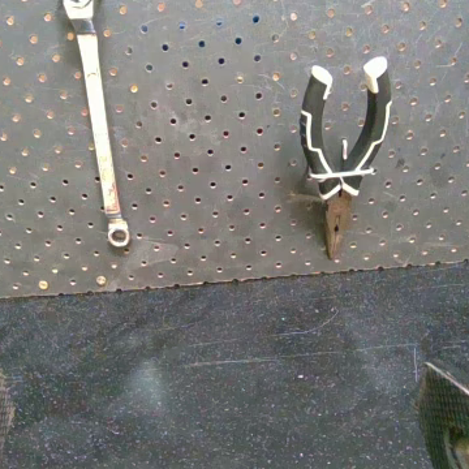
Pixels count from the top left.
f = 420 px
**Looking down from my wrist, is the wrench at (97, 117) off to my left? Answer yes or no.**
yes

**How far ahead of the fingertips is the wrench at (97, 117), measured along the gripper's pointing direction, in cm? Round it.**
24 cm

